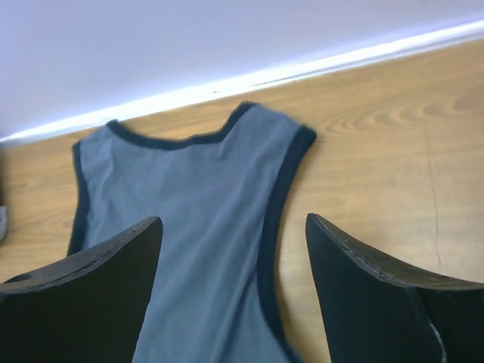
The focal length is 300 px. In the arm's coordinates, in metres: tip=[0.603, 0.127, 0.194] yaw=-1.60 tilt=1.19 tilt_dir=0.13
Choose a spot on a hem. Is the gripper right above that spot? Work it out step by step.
Hem: at (305, 136)
Spot straight below the gripper: (300, 244)
Gap right in the picture ~ 0.015 m
Gap up in the picture ~ 0.105 m
Picture right, in the arm's axes = (cos(yaw), sin(yaw)) = (cos(-1.60), sin(-1.60)) = (-0.029, -1.000)
Picture up, in the arm's axes = (-sin(yaw), cos(yaw)) = (1.000, -0.029)
Move = gap right * picture right + gap up * picture up = 0.015 * (-0.029, -1.000) + 0.105 * (1.000, -0.029) = (0.105, -0.018) m
Goal = tip + move = (0.603, 0.127) + (0.105, -0.018) = (0.708, 0.109) m
Length of the move = sqrt(0.105**2 + (-0.018)**2) = 0.107 m
Lined up (within 0.02 m)? 0.107 >= 0.02, so no
